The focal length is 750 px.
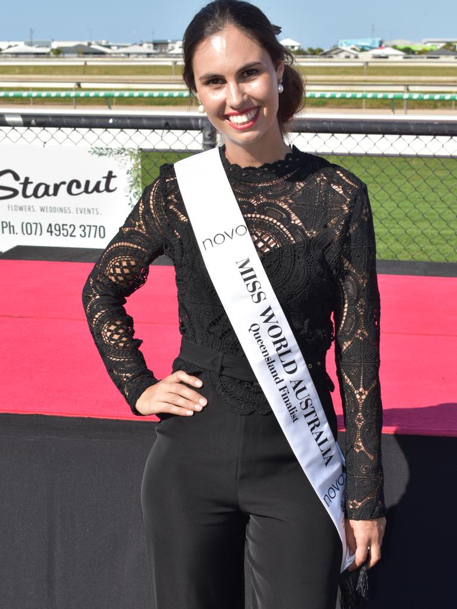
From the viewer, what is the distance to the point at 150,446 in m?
2.27

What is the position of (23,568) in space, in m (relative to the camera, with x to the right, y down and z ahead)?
(-0.64, 0.82, 2.34)

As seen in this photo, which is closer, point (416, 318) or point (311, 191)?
point (311, 191)

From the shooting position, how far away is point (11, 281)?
4.02m

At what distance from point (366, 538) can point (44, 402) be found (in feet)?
4.23

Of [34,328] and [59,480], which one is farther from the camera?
[34,328]

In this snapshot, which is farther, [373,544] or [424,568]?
[424,568]

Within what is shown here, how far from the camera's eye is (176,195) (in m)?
1.60

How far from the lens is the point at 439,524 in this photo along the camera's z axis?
2221mm

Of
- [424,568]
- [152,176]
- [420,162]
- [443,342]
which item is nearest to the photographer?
[424,568]

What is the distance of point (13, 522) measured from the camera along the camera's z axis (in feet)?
7.65

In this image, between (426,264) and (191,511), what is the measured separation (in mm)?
3396

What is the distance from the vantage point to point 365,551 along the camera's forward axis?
5.02 ft

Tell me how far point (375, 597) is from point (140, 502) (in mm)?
769

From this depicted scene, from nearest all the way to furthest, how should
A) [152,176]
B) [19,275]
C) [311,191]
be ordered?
[311,191], [19,275], [152,176]

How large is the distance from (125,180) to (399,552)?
377 cm

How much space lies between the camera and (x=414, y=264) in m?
4.62

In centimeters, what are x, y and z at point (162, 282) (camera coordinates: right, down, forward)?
(-36, -12, 408)

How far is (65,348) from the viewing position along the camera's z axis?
9.95ft

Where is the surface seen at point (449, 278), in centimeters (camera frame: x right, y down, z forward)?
(124, -14, 422)

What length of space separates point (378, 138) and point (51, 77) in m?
29.1

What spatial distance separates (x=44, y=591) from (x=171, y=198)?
141 cm

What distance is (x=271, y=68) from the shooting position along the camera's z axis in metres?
1.48
